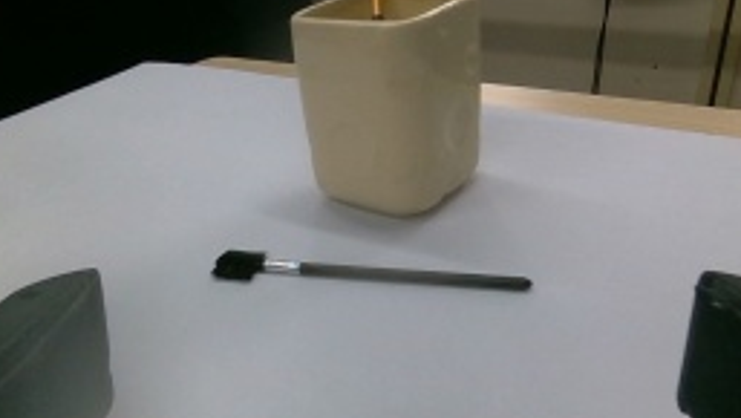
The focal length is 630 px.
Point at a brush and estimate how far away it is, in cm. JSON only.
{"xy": [237, 263], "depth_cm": 33.5}
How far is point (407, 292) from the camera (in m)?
0.300
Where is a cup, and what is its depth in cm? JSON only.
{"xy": [390, 73], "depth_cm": 30.4}
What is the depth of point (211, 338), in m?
0.289
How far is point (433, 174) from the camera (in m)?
0.340
